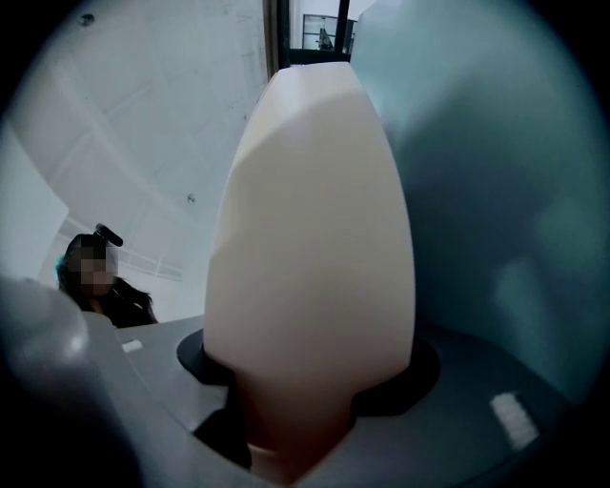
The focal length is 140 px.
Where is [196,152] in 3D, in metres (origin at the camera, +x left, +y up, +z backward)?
(2.293, 1.847, -2.328)

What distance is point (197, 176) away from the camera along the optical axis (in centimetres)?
246.8

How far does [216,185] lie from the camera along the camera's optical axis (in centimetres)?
295.5

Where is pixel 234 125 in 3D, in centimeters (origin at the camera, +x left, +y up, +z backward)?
(193.3, 315.6, -308.4)

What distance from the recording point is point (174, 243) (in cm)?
223.4

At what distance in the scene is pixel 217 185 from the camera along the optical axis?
2977 mm

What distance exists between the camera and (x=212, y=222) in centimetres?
291.6

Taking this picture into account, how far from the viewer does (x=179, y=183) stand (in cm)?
211.7

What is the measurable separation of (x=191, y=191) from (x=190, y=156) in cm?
71.5

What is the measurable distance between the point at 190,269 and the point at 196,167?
7.056ft

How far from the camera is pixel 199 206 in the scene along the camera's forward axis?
8.626 feet

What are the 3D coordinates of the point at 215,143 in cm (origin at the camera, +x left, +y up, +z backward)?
(214.2, 232.1, -272.6)

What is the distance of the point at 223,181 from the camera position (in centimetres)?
310.6

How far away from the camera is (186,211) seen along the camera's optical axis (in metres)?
2.38
